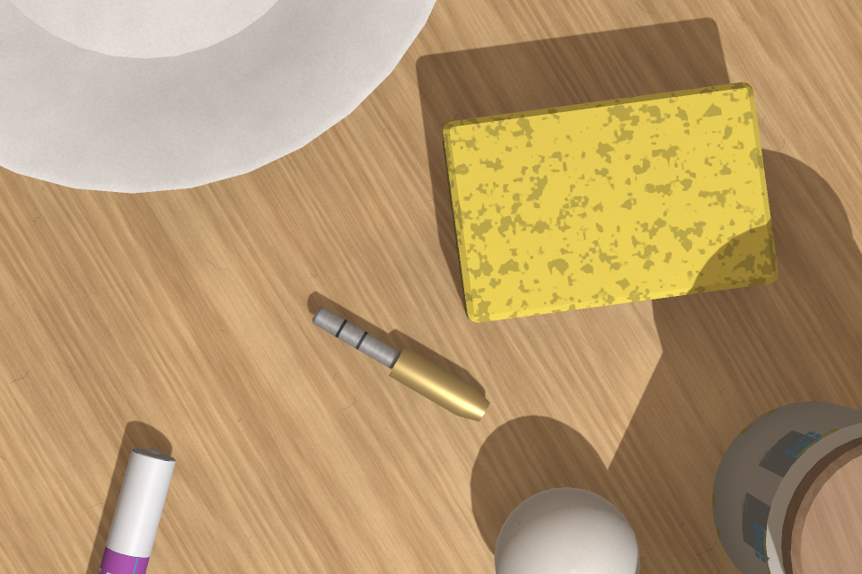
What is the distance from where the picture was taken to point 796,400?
51.0cm

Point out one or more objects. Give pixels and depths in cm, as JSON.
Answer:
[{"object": "battery", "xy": [137, 512], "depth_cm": 49.5}, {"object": "plug", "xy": [409, 368], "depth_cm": 49.9}]

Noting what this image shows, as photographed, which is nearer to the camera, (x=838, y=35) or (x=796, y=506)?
(x=796, y=506)

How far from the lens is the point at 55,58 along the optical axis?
504mm

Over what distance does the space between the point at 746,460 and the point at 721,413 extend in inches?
1.58

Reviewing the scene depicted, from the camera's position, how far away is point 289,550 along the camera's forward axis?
1.671 ft

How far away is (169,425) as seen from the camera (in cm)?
51.0

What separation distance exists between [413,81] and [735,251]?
0.384 ft

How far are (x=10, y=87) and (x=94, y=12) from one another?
36 millimetres

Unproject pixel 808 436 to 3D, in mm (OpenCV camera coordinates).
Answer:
(104, 41, 435)

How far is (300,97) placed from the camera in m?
0.492

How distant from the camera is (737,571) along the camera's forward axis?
1.671 feet

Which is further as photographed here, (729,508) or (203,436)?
(203,436)

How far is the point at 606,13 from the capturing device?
20.12 inches

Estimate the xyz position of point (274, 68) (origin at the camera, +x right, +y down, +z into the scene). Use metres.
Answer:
(-0.049, -0.069, 0.500)

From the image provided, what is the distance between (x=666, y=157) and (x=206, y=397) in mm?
165

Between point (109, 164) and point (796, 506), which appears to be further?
point (109, 164)

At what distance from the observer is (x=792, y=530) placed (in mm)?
404
